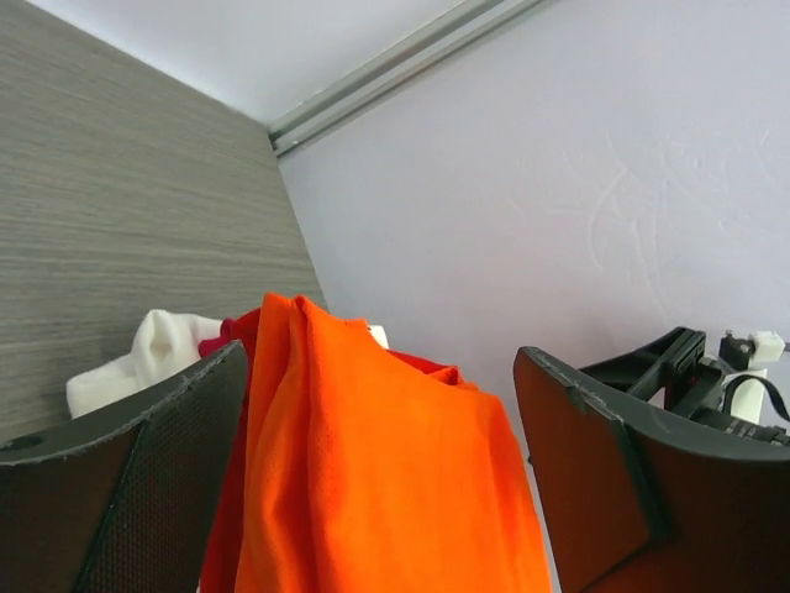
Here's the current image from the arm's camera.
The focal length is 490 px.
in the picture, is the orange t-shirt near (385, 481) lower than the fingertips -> yes
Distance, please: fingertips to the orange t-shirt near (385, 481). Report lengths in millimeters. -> 77
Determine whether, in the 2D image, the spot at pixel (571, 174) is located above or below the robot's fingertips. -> above
